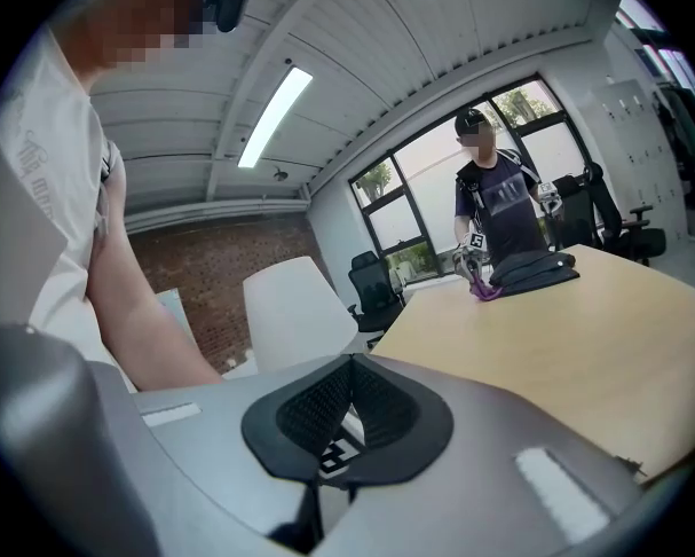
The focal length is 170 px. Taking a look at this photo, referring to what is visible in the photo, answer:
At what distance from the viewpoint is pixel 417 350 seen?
50.7 centimetres

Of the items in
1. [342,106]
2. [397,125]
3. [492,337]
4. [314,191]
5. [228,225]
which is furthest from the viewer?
[314,191]

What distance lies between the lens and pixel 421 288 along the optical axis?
8.133ft

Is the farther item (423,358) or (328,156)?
(328,156)

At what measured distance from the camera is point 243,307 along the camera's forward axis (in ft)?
7.774

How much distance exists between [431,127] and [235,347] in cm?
426.3

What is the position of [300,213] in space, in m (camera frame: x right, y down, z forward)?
(-0.997, -1.359, 3.452)

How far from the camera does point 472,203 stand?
0.765 m

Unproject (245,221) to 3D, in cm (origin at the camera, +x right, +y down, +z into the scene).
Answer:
(-173.1, -94.1, 261.2)

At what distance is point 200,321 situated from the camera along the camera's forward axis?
1916mm

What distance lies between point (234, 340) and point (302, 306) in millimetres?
2591

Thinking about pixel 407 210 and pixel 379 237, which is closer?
pixel 407 210

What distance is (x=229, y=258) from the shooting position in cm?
234.9

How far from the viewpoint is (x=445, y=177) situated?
2038 millimetres

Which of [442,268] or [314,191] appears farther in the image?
[314,191]

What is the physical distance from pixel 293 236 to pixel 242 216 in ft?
3.336

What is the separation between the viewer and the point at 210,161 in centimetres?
139.3

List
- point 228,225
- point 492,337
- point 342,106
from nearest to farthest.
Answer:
point 492,337
point 342,106
point 228,225

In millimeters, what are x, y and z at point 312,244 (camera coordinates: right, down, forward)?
(-738, -698, 3513)

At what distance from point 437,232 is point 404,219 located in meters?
0.564

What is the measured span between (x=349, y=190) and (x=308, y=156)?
0.951 m

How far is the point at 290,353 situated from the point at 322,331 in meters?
0.060

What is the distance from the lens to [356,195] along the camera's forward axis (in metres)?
2.990
